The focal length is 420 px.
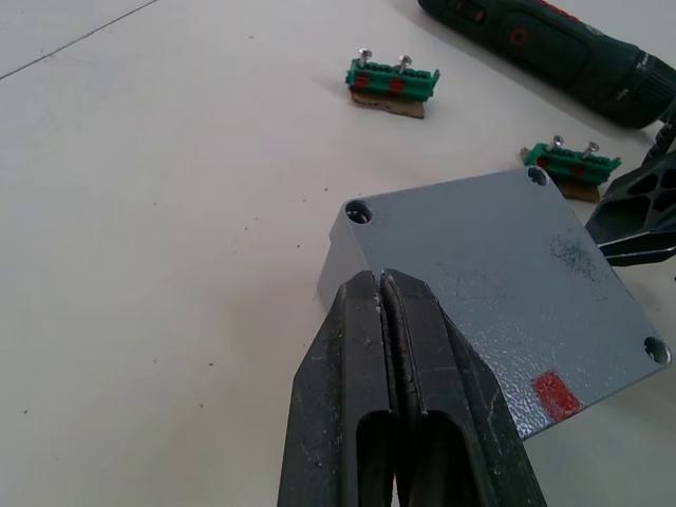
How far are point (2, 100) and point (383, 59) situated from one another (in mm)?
185

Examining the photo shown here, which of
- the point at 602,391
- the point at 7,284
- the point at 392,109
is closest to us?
the point at 602,391

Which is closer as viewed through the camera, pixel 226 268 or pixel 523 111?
pixel 226 268

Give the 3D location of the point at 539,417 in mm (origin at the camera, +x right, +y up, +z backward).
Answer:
(48, -40, -99)

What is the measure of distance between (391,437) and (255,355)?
0.09m

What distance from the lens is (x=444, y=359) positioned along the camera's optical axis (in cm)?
6.5

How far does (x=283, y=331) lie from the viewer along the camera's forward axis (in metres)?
0.15

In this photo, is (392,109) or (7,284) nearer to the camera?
(7,284)

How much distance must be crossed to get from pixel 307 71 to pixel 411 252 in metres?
0.15

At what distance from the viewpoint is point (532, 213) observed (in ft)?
0.43

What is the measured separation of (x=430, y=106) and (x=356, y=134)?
0.174 ft

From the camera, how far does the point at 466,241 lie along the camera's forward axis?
12.0 centimetres

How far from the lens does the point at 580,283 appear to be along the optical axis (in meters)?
0.12

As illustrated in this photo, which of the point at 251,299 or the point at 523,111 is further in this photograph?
the point at 523,111

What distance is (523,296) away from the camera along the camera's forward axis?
4.56 inches

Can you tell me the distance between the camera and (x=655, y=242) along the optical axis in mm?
140

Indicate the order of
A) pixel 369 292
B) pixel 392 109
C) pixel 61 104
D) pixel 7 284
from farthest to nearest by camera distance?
1. pixel 392 109
2. pixel 61 104
3. pixel 7 284
4. pixel 369 292

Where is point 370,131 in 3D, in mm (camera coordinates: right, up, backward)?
(16, 61, -209)

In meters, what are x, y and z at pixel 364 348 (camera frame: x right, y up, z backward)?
(0.004, -0.015, -0.066)

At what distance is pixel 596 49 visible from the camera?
234 mm

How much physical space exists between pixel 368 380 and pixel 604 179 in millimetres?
216

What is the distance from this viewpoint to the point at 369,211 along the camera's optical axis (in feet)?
0.39

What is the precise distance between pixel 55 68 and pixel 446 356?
209 millimetres
